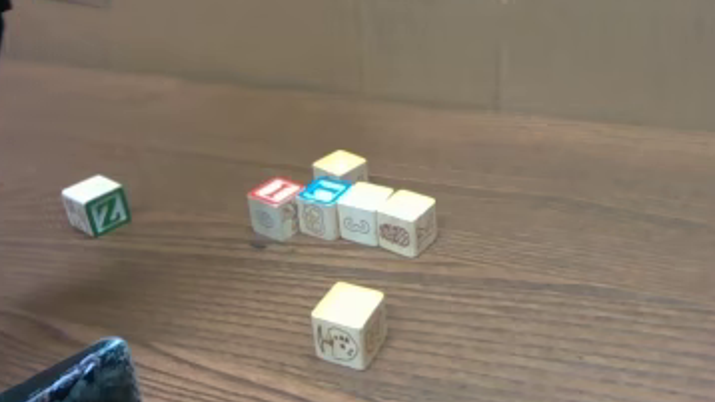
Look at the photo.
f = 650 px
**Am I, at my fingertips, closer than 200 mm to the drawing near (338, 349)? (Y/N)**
N

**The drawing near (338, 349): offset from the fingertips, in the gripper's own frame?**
58 mm left, 173 mm down, 193 mm forward

